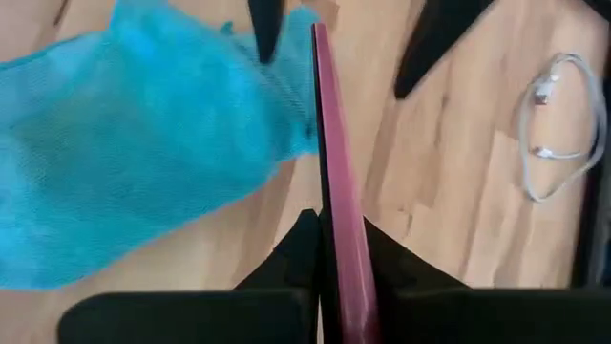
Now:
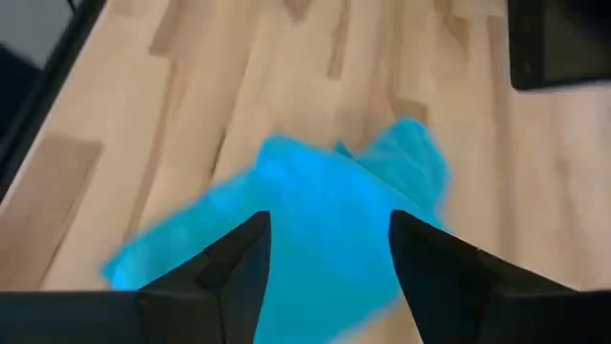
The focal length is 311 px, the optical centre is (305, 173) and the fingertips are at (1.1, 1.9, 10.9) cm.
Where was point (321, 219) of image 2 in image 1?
[186, 101]
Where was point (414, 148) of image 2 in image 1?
[306, 49]
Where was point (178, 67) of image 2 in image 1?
out of view
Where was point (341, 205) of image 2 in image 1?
[210, 90]
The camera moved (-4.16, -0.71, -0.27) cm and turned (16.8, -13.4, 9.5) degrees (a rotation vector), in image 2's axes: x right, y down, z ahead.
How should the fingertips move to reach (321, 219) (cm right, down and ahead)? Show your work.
Match in image 1: (186, 101)
Lens distortion: small
With the camera's turn undone = (186, 101) rotated by (-16.8, 13.4, -9.5) degrees = (263, 208)
Shift in x = 263 - 321 = -58 px
Pixels from centre = 263 - 305 = -42 px
Depth = (focal length * move right - pixels from centre * move ahead) / shift = (311 * (-4.16) - (-42) * (-0.27)) / (-58) = (-1293.76 - 11.34) / (-58) = -1305.1 / (-58) = 22.5 cm
Right of the camera = (x - centre x) * depth / focal length = (321 - 305) * 22.5 / 311 = 1.2 cm
Down from the camera = (y - centre y) * depth / focal length = (219 - 173) * 22.5 / 311 = 3.3 cm
Offset = (right, down, depth) - fingertips = (1.2, 3.3, 22.5) - (1.1, 1.9, 10.9) = (0.1, 1.4, 11.6) cm
Would closing now pinch that exact spot? no
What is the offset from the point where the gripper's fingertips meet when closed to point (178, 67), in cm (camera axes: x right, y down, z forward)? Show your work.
Match in image 1: out of view, so can't triangulate
Depth ~ 27.8 cm
Right of the camera ~ -11.5 cm
Down from the camera ~ -9.6 cm
Offset = (right, down, depth) - fingertips = (-11.5, -9.6, 27.8) - (1.1, 1.9, 10.9) = (-12.6, -11.5, 16.9) cm
Would closing now pinch that exact spot? no
